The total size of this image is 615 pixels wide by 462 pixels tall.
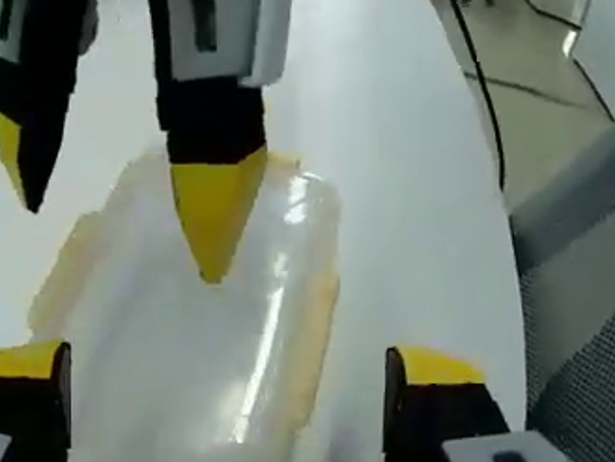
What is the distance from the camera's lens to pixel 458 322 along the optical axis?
0.772 feet

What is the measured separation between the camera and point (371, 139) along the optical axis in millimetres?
320

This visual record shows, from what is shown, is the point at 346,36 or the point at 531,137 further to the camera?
the point at 531,137

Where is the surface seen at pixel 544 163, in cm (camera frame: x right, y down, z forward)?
(116.8, -26.4, 165.6)

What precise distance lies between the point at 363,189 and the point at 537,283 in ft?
0.527

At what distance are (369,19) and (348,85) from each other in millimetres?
163

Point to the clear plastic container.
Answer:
(200, 350)

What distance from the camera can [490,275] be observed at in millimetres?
257

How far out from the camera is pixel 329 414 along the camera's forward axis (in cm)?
19.8

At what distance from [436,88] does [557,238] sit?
0.662ft

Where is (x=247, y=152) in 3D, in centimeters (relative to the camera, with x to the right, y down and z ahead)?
(-1.5, -2.0, 9.8)

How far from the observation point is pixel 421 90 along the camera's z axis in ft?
1.217

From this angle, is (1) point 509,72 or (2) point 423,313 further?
(1) point 509,72

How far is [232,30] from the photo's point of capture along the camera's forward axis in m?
0.082

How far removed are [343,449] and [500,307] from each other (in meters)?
0.136

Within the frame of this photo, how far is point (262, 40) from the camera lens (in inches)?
3.29

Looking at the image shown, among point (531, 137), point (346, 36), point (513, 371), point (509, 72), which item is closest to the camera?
point (513, 371)

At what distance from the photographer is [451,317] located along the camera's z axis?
0.237 meters
